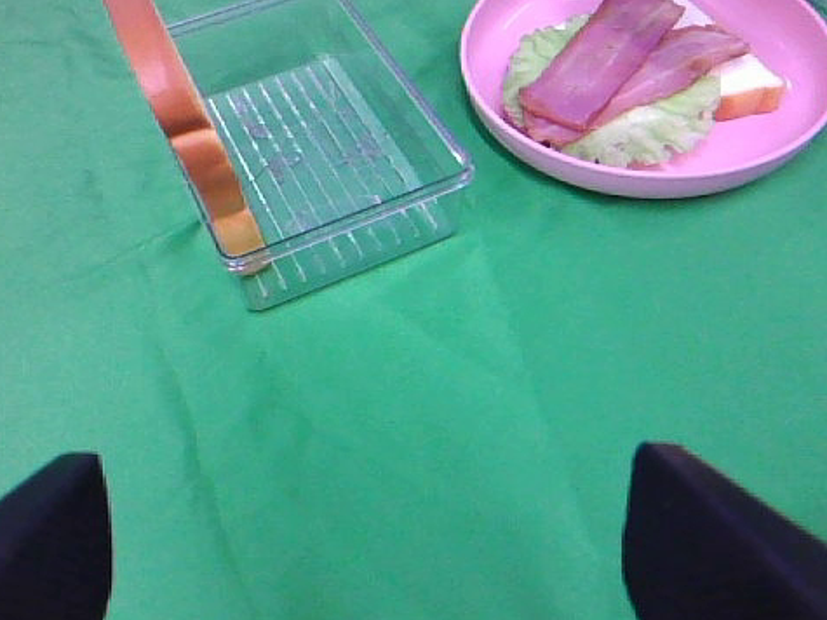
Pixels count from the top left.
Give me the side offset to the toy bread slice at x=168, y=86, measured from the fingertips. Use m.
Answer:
0.079 m to the left or so.
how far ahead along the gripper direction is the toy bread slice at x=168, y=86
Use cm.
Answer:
Approx. 26.8 cm.
